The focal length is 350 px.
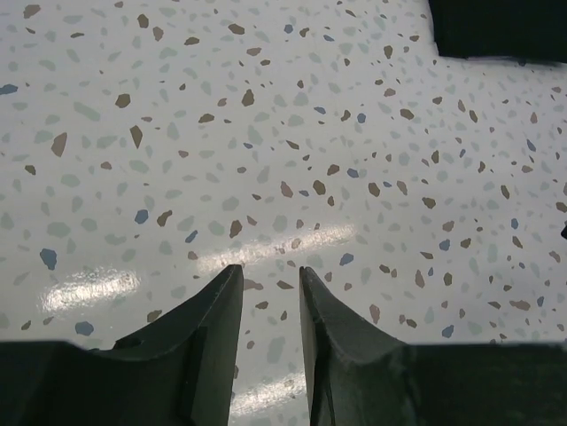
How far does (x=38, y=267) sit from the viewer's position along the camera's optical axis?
0.313m

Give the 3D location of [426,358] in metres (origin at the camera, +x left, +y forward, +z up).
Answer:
(-0.013, 0.033, -0.014)

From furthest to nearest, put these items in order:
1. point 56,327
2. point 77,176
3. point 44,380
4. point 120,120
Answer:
point 120,120, point 77,176, point 56,327, point 44,380

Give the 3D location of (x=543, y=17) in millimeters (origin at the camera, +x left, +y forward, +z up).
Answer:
(-406, 547, 317)

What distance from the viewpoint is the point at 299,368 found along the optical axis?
1.131ft

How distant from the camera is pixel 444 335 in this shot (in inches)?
15.47

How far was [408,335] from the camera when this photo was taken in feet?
1.254

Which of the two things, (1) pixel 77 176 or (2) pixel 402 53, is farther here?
(2) pixel 402 53

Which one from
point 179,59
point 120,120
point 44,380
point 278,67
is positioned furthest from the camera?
point 278,67

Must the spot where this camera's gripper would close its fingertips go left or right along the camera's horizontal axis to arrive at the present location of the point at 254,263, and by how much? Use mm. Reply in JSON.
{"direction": "left", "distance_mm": 28}

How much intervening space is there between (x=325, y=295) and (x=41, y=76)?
41.4 centimetres

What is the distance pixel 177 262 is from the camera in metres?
0.344

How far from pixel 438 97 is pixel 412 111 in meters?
0.057

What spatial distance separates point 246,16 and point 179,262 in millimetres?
330

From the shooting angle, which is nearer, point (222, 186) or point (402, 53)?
point (222, 186)

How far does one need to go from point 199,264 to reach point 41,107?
0.232 meters

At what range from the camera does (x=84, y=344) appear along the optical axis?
0.305 meters

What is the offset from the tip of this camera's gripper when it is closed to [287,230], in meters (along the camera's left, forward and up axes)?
(-0.006, 0.234, 0.009)

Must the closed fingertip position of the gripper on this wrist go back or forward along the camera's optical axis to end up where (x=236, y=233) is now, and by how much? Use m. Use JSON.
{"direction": "forward", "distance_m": 0.218}

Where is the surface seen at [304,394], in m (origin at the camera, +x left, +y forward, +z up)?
(-0.015, 0.339, -0.176)

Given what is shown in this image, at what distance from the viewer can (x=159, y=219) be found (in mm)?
351

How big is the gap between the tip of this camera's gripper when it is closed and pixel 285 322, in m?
0.222

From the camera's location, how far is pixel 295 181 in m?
0.400

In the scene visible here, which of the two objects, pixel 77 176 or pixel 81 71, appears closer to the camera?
pixel 77 176

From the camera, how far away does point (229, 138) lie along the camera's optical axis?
39.5 centimetres

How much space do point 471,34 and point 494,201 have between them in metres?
0.258

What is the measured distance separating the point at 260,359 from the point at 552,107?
0.590 metres
